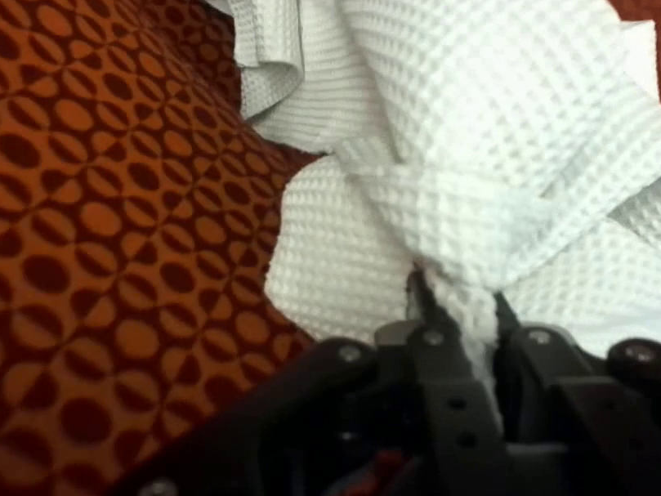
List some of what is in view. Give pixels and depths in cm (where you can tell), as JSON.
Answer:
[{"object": "backrest", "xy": [18, 225], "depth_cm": 16.5}, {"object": "cloth", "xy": [475, 87]}]

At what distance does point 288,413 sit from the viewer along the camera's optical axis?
102mm

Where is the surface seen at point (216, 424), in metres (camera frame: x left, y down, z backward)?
(0.019, 0.029, -0.100)

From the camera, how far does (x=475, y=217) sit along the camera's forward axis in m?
0.14

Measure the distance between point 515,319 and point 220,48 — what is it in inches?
12.68

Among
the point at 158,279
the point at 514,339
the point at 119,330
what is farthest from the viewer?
the point at 158,279

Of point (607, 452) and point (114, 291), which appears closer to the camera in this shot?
point (607, 452)

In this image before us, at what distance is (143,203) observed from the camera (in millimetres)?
206

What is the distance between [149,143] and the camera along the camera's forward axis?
225 millimetres

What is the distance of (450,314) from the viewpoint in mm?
143

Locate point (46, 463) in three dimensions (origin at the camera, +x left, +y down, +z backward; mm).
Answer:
(66, 50, -142)

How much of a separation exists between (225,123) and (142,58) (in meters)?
0.05

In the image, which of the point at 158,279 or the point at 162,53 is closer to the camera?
the point at 158,279

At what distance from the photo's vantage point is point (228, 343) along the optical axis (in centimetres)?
19.8

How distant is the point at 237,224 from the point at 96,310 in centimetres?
7.8

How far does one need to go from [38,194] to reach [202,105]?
0.346 feet

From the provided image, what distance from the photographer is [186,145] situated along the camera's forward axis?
242mm

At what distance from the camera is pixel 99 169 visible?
19.8cm
